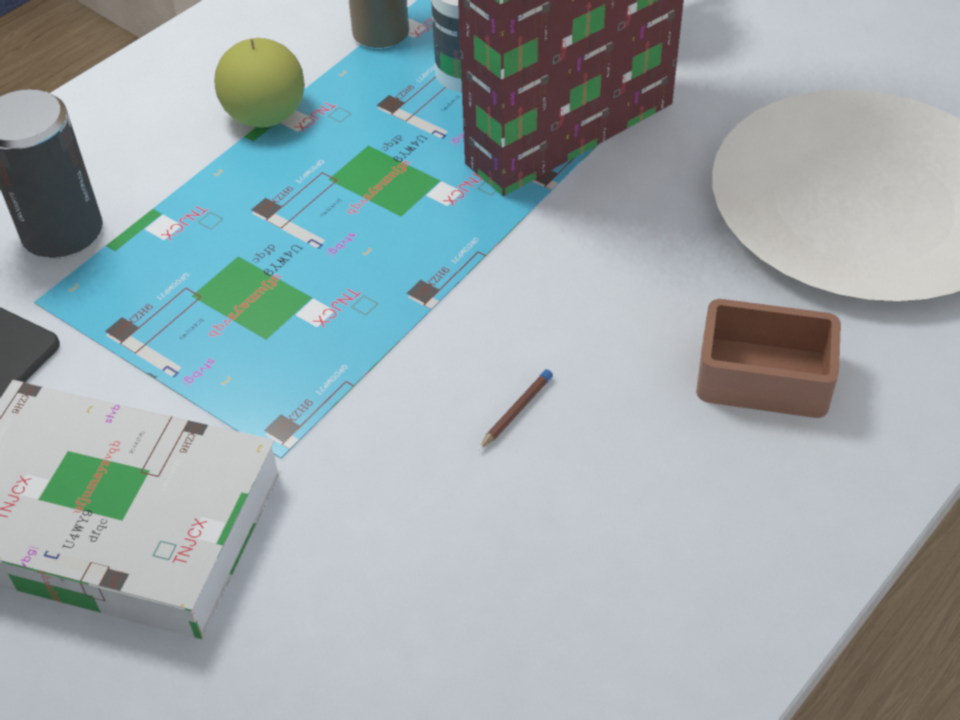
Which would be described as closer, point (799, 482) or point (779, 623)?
point (779, 623)

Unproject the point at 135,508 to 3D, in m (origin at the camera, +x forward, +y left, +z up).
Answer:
(0.868, 0.222, -0.096)

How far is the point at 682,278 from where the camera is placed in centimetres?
103.8

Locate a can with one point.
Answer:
(45, 176)

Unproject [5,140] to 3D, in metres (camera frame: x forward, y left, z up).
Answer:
(0.975, 0.344, 0.159)

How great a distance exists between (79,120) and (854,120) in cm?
66.9

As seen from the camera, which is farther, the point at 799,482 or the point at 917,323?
the point at 917,323

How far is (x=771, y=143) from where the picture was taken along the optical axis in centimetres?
112.1

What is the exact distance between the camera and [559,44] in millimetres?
1025

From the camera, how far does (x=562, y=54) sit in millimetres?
1035

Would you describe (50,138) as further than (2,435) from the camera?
Yes

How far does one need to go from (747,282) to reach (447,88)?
336mm

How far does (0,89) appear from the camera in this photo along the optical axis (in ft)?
7.547

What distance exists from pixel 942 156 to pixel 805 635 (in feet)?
1.542

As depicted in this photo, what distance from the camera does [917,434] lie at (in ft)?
3.072

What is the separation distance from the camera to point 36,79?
2.316m

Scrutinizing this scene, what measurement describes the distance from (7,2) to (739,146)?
5.767 ft

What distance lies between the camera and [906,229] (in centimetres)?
106.2

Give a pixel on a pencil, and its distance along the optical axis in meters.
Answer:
(517,407), 0.950 meters
